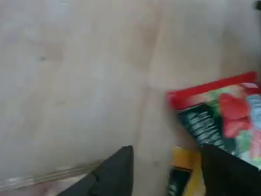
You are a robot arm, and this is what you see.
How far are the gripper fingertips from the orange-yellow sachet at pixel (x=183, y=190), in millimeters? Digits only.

24

